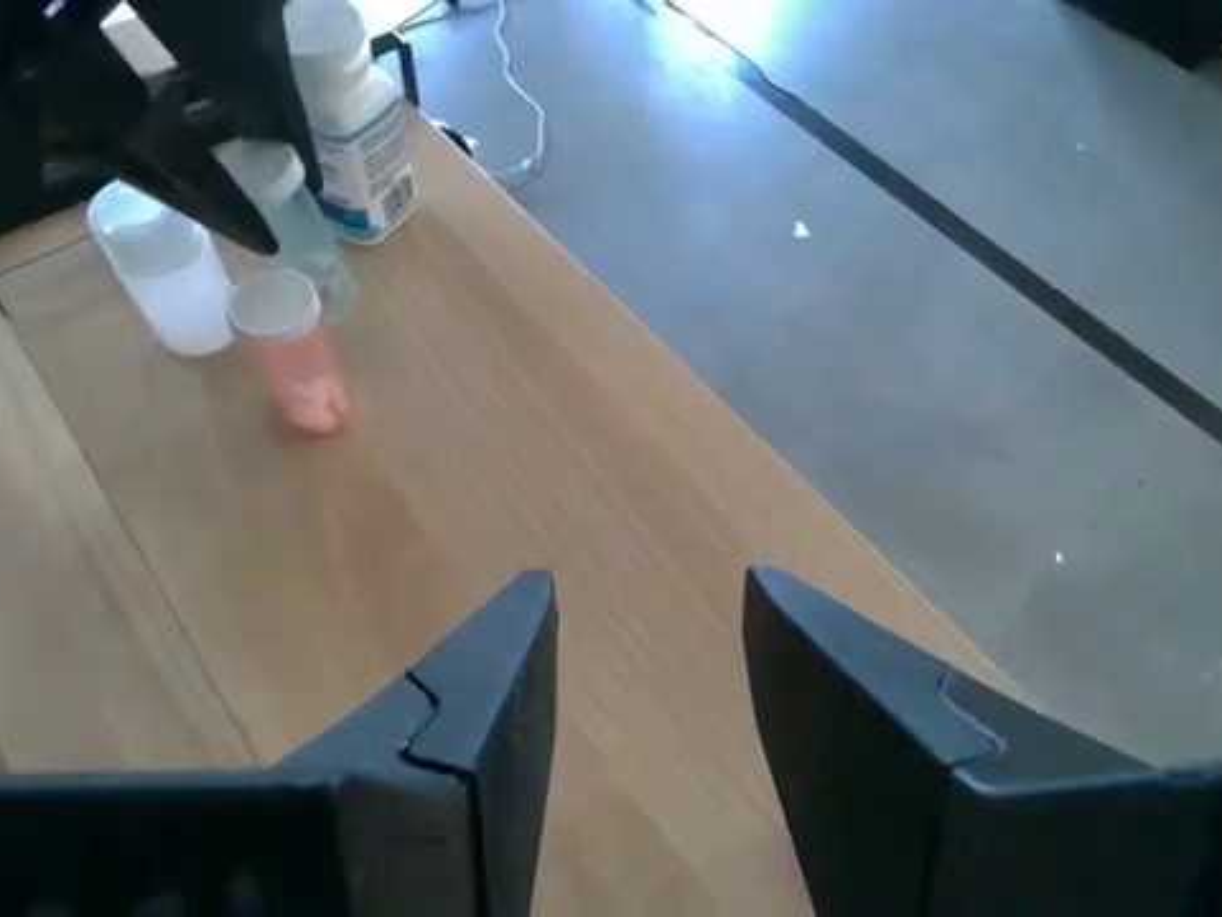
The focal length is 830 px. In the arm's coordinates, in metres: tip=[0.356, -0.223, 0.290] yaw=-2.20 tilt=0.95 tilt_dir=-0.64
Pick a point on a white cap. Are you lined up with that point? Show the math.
White cap: pixel (276, 309)
Going straight down, the gripper lands at: (614, 817)
Error right in the image ≈ -0.103 m
Error up in the image ≈ 0.129 m
Image right, in the arm's axes = (cos(yaw), sin(yaw)) = (cos(-2.20), sin(-2.20)) = (-0.589, -0.808)
Image up, in the arm's axes = (-sin(yaw), cos(yaw)) = (0.808, -0.589)
Move = error right · image right + error up · image up = -0.103 · (-0.589, -0.808) + 0.129 · (0.808, -0.589) = (0.165, 0.007) m
Target = tip + move = (0.356, -0.223) + (0.165, 0.007) = (0.521, -0.216) m
Length of the move = √(0.165² + 0.007²) = 0.165 m
Lined up (within 0.02 m)? 0.165 ≥ 0.02, so no
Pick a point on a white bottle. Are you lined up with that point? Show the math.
White bottle: pixel (350, 90)
Going straight down, the gripper lands at: (614, 817)
Error right in the image ≈ -0.095 m
Error up in the image ≈ 0.225 m
Image right, in the arm's axes = (cos(yaw), sin(yaw)) = (cos(-2.20), sin(-2.20)) = (-0.589, -0.808)
Image up, in the arm's axes = (-sin(yaw), cos(yaw)) = (0.808, -0.589)
Move = error right · image right + error up · image up = -0.095 · (-0.589, -0.808) + 0.225 · (0.808, -0.589) = (0.238, -0.056) m
Target = tip + move = (0.356, -0.223) + (0.238, -0.056) = (0.594, -0.279) m
Length of the move = √(0.238² + (-0.056)²) = 0.244 m
Lined up (within 0.02 m)? 0.244 ≥ 0.02, so no
